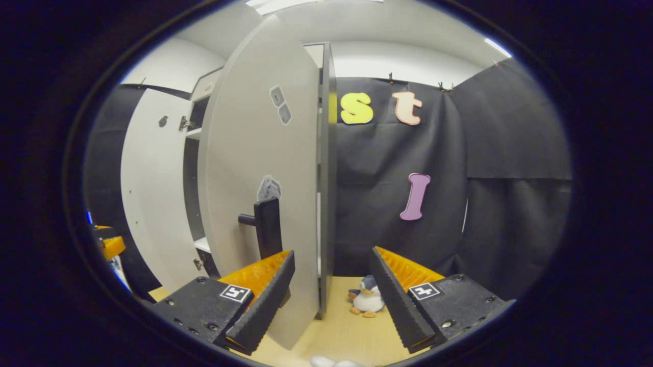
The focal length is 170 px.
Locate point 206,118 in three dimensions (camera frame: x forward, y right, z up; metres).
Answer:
(0.093, -0.097, 0.063)

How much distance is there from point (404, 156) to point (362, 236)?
0.554 meters

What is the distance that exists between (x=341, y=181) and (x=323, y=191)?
58.6 cm

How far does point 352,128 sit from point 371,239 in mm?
723

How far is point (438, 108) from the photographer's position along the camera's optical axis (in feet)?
2.417

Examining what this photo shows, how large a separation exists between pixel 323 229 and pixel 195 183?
529mm

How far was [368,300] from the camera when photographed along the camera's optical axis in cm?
49.1

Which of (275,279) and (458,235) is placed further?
(458,235)

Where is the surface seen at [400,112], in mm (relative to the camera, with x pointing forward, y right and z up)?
(800, 431, 499)

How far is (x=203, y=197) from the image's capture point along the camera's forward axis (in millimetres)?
99

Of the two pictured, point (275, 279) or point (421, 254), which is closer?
point (275, 279)

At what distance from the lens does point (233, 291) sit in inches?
2.42

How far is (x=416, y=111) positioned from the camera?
2.550 ft

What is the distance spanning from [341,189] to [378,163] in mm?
262

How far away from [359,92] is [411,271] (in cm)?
105.3

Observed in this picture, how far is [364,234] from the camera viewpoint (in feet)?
2.836

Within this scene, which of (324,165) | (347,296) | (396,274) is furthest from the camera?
(347,296)

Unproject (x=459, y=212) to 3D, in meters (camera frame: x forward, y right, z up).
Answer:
(0.724, 0.787, -0.171)

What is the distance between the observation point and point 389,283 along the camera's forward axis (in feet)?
0.285

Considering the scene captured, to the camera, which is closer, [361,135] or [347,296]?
[347,296]

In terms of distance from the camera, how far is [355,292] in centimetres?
55.9

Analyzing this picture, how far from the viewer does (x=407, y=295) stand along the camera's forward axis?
6.4 cm

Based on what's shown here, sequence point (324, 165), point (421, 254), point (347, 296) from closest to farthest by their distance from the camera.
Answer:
point (324, 165), point (347, 296), point (421, 254)
